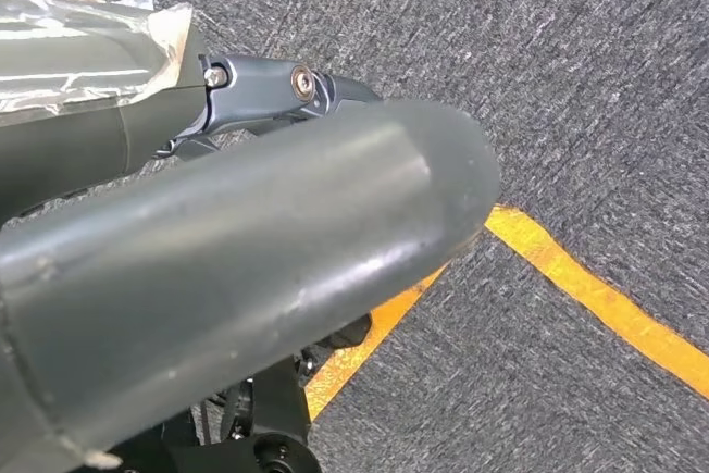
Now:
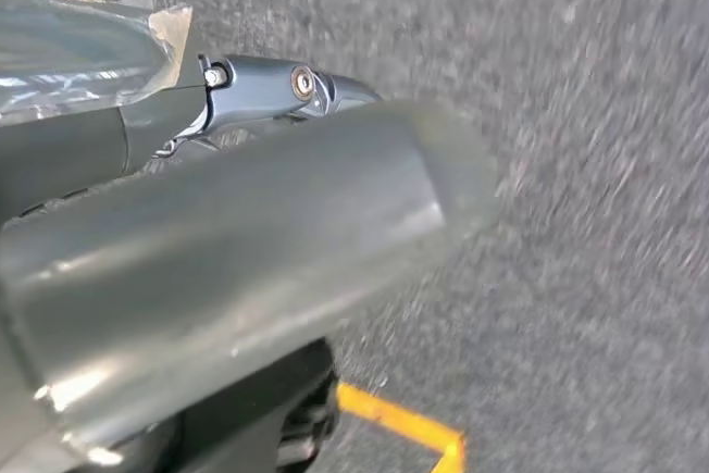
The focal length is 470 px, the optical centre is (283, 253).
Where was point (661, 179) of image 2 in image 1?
[638, 391]
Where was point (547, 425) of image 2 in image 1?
out of view
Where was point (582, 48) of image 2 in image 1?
[601, 262]
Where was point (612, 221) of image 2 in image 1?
[587, 413]
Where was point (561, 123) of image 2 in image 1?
[566, 317]
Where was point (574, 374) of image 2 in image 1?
out of view
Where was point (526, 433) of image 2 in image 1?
out of view
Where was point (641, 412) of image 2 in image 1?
out of view
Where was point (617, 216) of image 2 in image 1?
[592, 411]
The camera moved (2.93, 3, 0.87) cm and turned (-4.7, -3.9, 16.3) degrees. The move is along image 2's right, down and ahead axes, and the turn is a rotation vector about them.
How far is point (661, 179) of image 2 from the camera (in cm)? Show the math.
In image 1: (638, 391)
Lens distortion: small
Without the rotation = (638, 391) rotated by (4.7, 3.9, -16.3) degrees = (707, 244)
Parallax in y = 244 - 179 = 65 px
Pixels from centre = 244 - 253 = -9 px
Depth = (focal length * move down - pixels from centre * move ahead) / parallax = (470 * 3 - (-9) * 0.87) / 65 = (1410 - (-7.83)) / 65 = 1417.83 / 65 = 21.8 cm
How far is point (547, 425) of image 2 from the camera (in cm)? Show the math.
In image 1: out of view, so can't triangulate
Depth ~ 28.9 cm
